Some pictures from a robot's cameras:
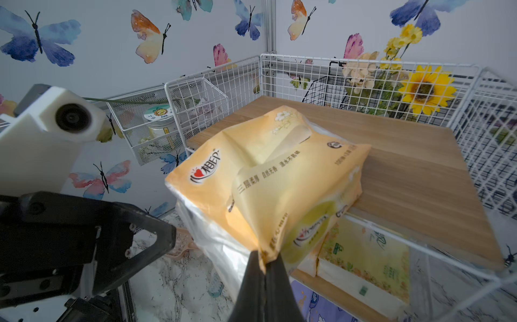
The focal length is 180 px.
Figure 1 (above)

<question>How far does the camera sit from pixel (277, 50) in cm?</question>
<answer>71.2</answer>
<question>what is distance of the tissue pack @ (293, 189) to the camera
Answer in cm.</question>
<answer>9.8</answer>
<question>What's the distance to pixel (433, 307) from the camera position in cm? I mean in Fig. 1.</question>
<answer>42.6</answer>
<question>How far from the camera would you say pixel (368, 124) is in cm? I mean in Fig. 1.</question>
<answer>25.1</answer>
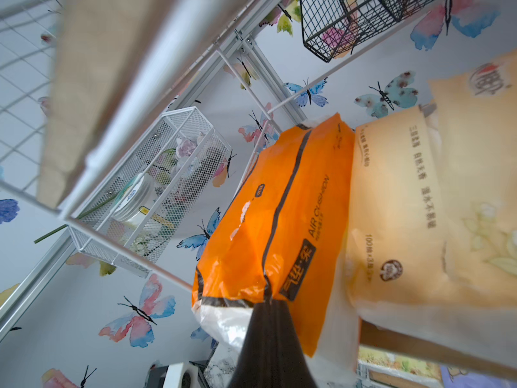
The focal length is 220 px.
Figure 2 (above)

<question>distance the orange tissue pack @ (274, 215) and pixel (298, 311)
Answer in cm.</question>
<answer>4.6</answer>
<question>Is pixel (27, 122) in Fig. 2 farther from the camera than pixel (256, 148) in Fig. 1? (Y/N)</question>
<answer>Y.</answer>
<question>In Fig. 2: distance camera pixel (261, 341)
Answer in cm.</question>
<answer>7.0</answer>
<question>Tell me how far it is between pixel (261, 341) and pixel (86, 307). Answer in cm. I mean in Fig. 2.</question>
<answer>54.4</answer>
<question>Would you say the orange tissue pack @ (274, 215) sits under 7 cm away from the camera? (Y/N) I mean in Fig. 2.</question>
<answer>N.</answer>
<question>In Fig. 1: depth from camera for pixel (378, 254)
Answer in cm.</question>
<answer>22.1</answer>
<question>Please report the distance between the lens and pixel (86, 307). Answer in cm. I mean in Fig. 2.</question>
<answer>45.0</answer>
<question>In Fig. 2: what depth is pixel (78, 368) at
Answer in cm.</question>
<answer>44.2</answer>
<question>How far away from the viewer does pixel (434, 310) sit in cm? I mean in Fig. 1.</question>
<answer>42.1</answer>
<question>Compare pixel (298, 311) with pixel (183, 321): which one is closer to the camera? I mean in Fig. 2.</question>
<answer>pixel (298, 311)</answer>
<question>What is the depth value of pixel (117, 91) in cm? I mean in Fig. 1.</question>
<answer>48.9</answer>
